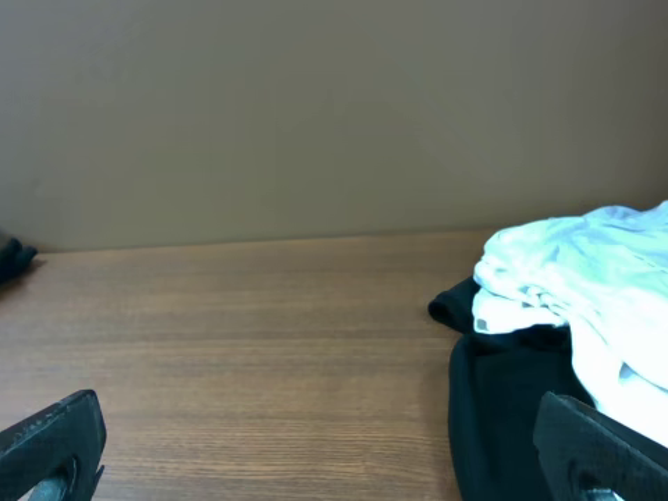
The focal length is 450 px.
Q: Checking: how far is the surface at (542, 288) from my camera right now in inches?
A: 16.3 inches
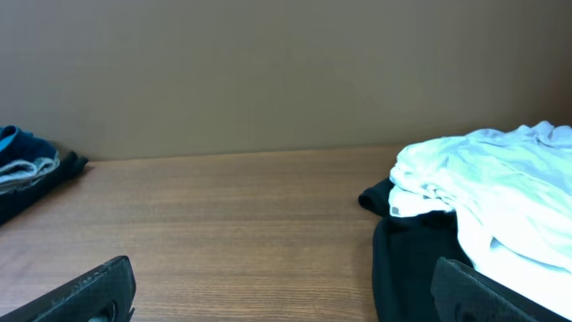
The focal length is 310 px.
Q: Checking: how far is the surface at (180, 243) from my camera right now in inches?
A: 15.9 inches
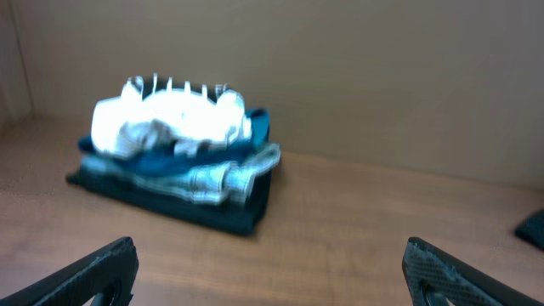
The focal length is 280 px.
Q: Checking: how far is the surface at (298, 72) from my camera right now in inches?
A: 21.9 inches
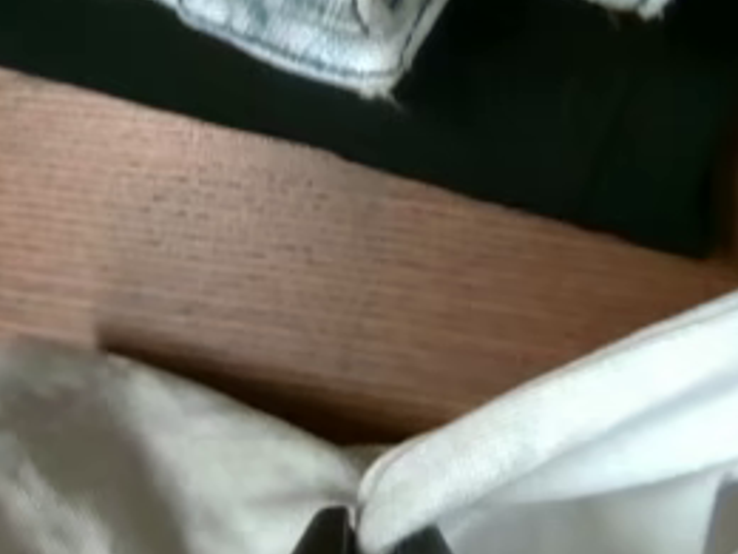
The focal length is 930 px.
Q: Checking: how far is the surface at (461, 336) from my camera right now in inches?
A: 7.1 inches
